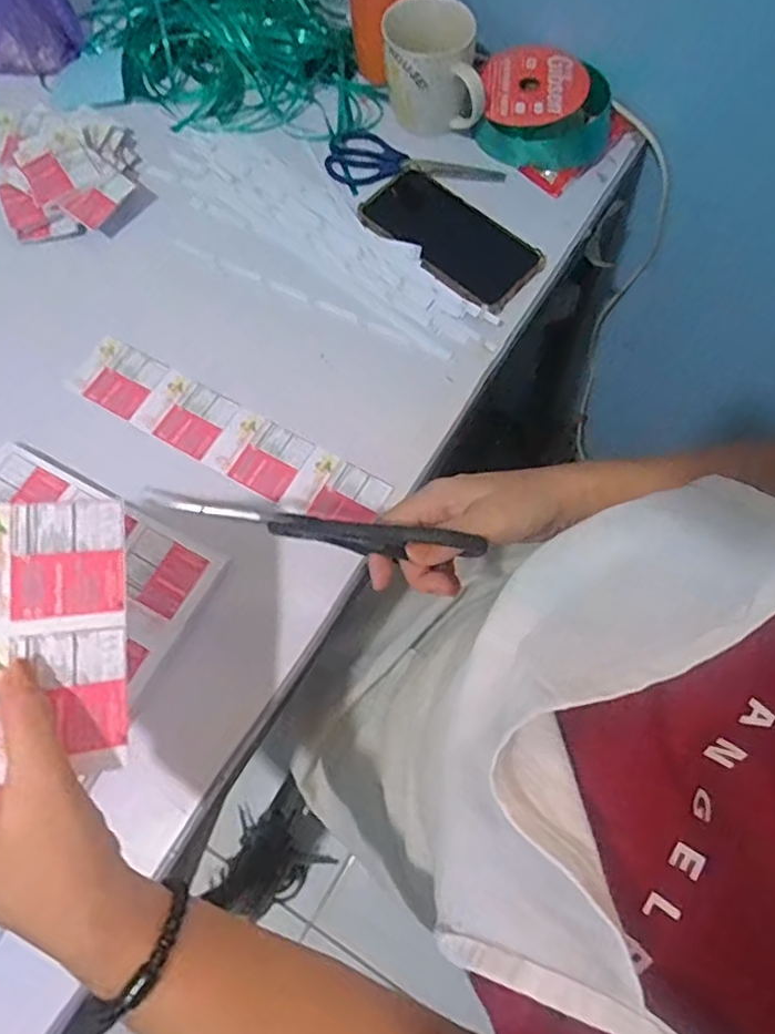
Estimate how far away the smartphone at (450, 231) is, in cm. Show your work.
Opposite edges: (380, 187), (520, 289)
Real size across the line of sight ≈ 15.8 cm
Size in pixels = √((520 − 380)² + (289 − 187)²) = 173 px
Focal length ≈ 650 px
Distance = focal length × real size ÷ size in pixels = 650 × 15.8 ÷ 173 = 59.4 cm
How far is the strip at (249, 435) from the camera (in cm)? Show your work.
Opposite edges: (85, 362), (374, 517)
Real size across the line of sight ≈ 26.9 cm
Size in pixels = √((374 − 85)² + (517 − 362)²) = 328 px
Distance = focal length × real size ÷ size in pixels = 650 × 26.9 ÷ 328 = 53.3 cm
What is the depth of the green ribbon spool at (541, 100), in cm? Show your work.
Opposite edges: (472, 131), (610, 131)
Real size across the line of sight ≈ 13.2 cm
Size in pixels = 610 − 472 = 138 px
Distance = focal length × real size ÷ size in pixels = 650 × 13.2 ÷ 138 = 62.2 cm
